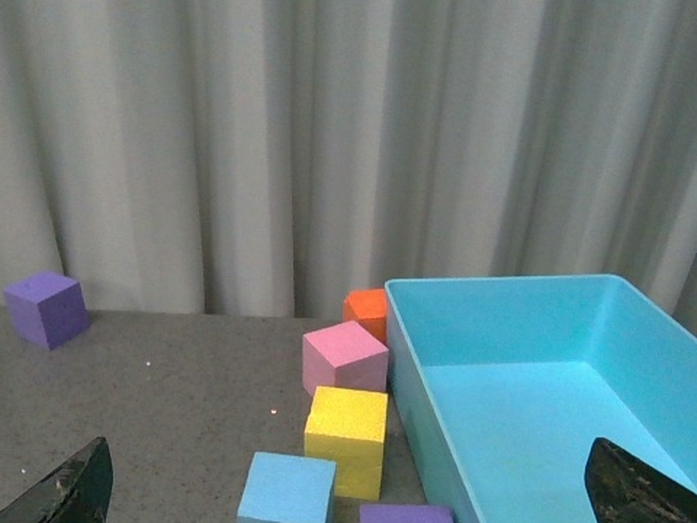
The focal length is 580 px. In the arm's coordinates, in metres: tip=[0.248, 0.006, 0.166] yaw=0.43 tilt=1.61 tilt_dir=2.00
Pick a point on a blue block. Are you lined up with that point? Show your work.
Blue block: pixel (286, 501)
Going straight down, the gripper lands: below the picture
Offset right in the picture ≈ -0.017 m
Offset up in the picture ≈ 0.206 m
Picture right, in the arm's axes = (cos(yaw), sin(yaw)) = (cos(0.43), sin(0.43)) = (0.909, 0.417)
Picture up, in the arm's axes = (-sin(yaw), cos(yaw)) = (-0.417, 0.909)
Move = offset right × picture right + offset up × picture up = -0.017 × (0.909, 0.417) + 0.206 × (-0.417, 0.909) = (-0.101, 0.180) m
Goal = tip + move = (0.248, 0.006) + (-0.101, 0.180) = (0.147, 0.186) m
Length of the move = √((-0.101)² + 0.180²) = 0.206 m
Lined up (within 0.02 m)? 0.206 ≥ 0.02, so no
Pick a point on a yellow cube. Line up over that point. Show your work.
Yellow cube: pixel (344, 429)
Going straight down, the gripper lands: below the picture
Offset right in the picture ≈ 0.027 m
Offset up in the picture ≈ 0.275 m
Picture right, in the arm's axes = (cos(yaw), sin(yaw)) = (cos(0.43), sin(0.43)) = (0.909, 0.417)
Picture up, in the arm's axes = (-sin(yaw), cos(yaw)) = (-0.417, 0.909)
Move = offset right × picture right + offset up × picture up = 0.027 × (0.909, 0.417) + 0.275 × (-0.417, 0.909) = (-0.090, 0.261) m
Goal = tip + move = (0.248, 0.006) + (-0.090, 0.261) = (0.158, 0.267) m
Length of the move = √((-0.090)² + 0.261²) = 0.276 m
Lined up to begin with (within 0.02 m)? 0.276 ≥ 0.02, so no
